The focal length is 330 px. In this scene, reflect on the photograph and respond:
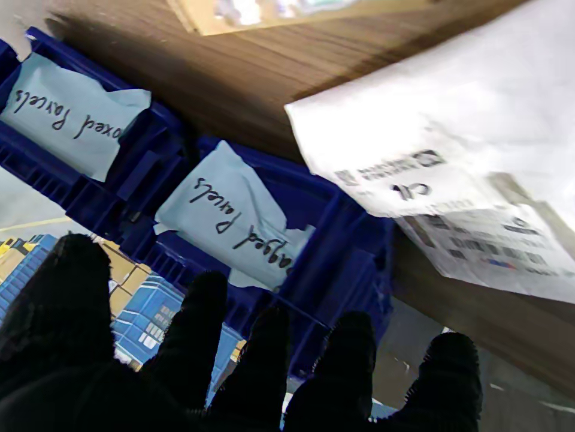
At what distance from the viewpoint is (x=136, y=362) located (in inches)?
19.20

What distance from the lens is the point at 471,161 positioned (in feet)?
0.475

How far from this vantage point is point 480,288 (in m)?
0.318

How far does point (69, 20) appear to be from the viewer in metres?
0.275

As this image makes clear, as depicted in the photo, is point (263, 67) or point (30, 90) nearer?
point (263, 67)

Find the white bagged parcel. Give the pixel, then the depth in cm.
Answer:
[481, 161], 14.2 cm

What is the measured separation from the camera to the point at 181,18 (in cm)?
19.8

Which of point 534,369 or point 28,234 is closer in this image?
point 534,369

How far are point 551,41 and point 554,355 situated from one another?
380 millimetres

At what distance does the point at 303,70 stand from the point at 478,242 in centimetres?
14.7

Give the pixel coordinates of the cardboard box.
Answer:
(266,12)

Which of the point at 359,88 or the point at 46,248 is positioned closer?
the point at 359,88

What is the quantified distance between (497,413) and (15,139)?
659mm

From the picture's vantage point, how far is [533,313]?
305 millimetres

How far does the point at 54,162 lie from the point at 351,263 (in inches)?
10.82

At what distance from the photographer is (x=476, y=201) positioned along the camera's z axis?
0.530 feet

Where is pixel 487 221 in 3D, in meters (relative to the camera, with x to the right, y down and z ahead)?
(0.107, 0.003, 0.189)

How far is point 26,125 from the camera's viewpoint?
0.294 meters

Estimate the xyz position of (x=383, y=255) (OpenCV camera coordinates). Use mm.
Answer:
(72, 30, 258)
